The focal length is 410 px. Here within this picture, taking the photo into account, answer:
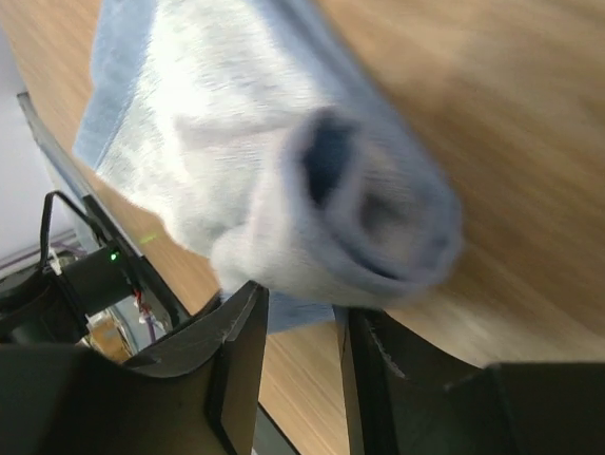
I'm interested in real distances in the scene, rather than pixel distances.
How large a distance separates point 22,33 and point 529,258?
46.9 cm

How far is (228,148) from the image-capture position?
6.12 inches

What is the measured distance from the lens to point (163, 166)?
7.70 inches

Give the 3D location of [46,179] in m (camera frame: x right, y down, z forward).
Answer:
(-0.427, -0.079, 0.692)

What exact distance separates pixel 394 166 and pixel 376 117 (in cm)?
1.4

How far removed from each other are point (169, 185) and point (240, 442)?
13.3cm

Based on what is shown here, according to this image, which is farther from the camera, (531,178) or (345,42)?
(345,42)

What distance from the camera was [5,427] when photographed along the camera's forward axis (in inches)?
1.21

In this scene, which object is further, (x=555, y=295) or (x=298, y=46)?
(x=298, y=46)

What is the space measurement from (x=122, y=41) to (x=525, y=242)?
0.608 ft

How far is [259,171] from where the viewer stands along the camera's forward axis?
14.5cm

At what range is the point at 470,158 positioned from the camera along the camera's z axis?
98 millimetres

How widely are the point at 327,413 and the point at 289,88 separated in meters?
0.196

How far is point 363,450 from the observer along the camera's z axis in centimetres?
9.0

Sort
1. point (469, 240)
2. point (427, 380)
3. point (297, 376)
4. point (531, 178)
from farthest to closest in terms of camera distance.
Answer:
point (297, 376)
point (469, 240)
point (531, 178)
point (427, 380)

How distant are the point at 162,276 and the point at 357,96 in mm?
351

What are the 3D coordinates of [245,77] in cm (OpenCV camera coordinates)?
(-1.9, -5.0, 13.8)

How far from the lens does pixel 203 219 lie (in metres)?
0.184

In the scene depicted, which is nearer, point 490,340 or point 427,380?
point 427,380

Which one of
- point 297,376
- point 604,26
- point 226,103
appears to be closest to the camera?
point 604,26

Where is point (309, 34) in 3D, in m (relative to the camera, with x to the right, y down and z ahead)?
(0.002, -0.054, 0.116)

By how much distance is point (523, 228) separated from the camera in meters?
0.096

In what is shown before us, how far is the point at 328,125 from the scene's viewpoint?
11.4cm
